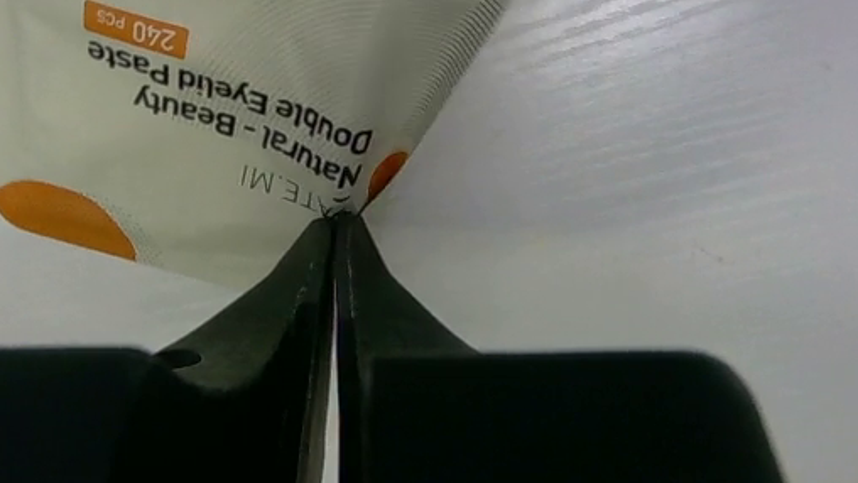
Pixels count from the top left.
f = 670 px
> Is the packet on the gripper's right or left side? Tell me briefly.
The packet? left.
> How far is it, along the gripper's heading, from the fingertips to the packet? A rough figure will do. Tell me briefly.
Close to 1 in.
